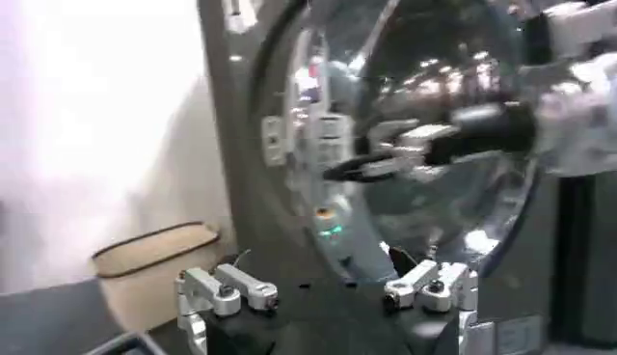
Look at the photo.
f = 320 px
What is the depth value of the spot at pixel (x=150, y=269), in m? 0.924m.
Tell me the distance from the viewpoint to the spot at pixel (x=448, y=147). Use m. 0.270m.
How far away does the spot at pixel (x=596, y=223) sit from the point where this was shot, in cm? 69.3cm.
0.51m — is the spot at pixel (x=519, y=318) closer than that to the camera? No.
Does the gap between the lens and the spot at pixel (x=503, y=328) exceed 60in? No.
